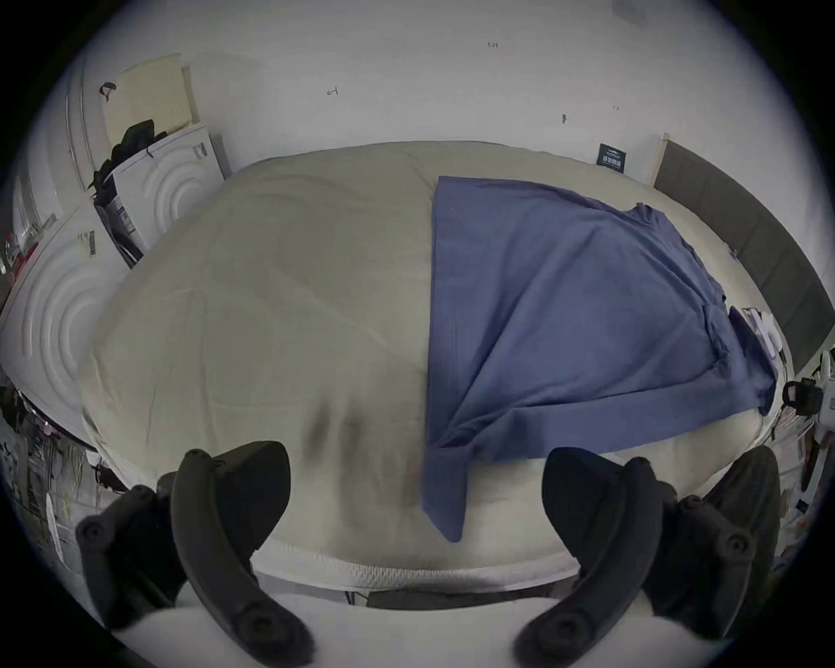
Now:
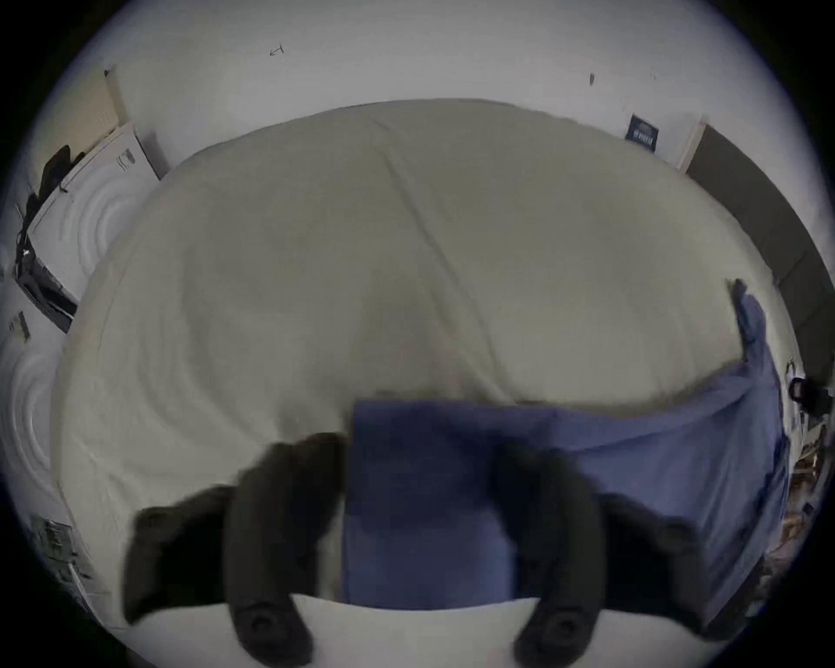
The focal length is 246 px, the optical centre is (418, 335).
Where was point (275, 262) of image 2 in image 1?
[375, 199]
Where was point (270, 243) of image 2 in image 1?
[370, 194]
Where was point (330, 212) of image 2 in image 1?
[397, 187]
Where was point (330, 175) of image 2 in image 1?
[392, 176]
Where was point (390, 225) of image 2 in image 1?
[425, 191]
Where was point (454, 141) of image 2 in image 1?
[456, 165]
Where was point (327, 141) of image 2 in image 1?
[383, 162]
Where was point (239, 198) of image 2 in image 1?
[337, 181]
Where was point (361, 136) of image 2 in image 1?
[403, 161]
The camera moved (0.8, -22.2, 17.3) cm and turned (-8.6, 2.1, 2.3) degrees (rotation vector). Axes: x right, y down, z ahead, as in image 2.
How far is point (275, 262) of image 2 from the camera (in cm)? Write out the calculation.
Same point in image 1: (375, 199)
Lens distortion: too large to triangulate
Depth by eye ≈ 15.1 cm
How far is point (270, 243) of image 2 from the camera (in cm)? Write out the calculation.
Same point in image 1: (370, 194)
Lens distortion: too large to triangulate
Depth by eye ≈ 16.2 cm
